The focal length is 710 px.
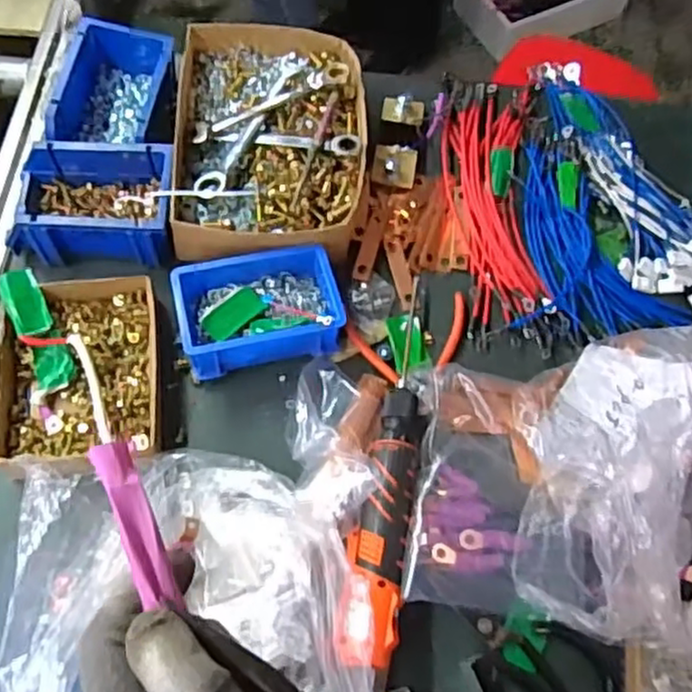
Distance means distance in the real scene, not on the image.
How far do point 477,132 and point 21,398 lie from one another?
0.556 m

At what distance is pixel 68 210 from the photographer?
0.745 meters

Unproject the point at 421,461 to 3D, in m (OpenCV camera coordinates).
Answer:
(0.067, 0.102, 0.629)

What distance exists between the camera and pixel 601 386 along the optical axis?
0.658 meters

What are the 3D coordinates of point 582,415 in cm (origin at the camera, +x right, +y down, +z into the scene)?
(21.2, 6.2, 63.7)

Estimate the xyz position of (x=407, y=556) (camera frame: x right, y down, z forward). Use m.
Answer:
(0.049, 0.170, 0.575)

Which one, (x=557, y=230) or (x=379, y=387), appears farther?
(x=557, y=230)

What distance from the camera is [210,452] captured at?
0.626 m

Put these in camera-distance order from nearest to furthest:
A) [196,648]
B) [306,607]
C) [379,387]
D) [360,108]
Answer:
[196,648], [306,607], [379,387], [360,108]

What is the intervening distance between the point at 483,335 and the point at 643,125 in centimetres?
39.2

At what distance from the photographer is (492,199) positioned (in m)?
0.779

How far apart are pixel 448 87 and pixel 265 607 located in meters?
0.629

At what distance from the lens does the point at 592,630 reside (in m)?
0.499

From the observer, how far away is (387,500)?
59.0cm

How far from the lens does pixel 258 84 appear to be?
79.7cm

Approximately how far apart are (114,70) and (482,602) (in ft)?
2.241

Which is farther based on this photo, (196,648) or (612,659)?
(612,659)

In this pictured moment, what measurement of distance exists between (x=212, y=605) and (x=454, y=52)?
177.4 cm

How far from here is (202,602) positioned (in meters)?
0.564

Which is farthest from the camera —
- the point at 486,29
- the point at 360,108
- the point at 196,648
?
the point at 486,29

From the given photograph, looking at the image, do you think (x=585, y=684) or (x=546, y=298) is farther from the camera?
(x=546, y=298)

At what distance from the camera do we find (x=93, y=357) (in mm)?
661

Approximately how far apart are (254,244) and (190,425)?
7.40 inches
